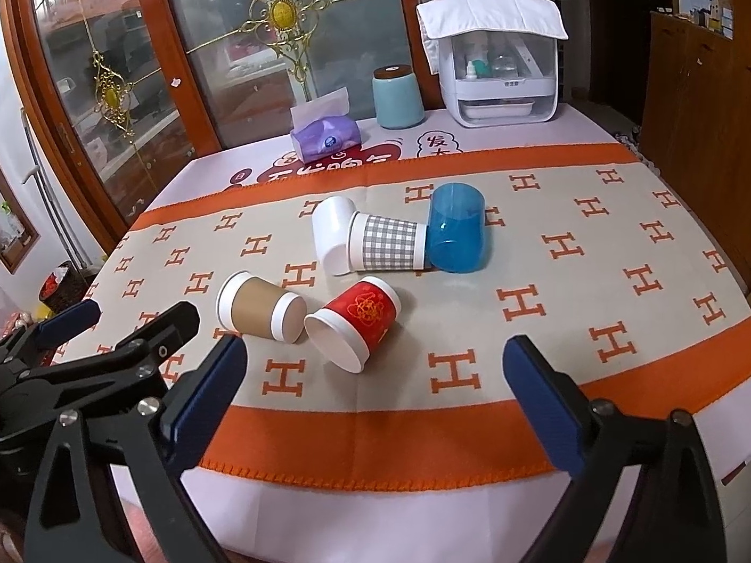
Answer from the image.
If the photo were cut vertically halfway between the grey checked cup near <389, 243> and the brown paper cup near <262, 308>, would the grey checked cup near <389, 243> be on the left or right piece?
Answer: right
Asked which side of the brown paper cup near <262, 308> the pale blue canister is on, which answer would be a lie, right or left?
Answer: left
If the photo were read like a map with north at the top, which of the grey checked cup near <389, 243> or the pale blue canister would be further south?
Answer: the grey checked cup
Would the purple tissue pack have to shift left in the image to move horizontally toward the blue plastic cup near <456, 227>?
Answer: no
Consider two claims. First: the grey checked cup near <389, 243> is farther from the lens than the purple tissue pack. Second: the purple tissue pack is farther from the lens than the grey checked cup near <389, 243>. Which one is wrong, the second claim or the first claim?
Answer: the first claim
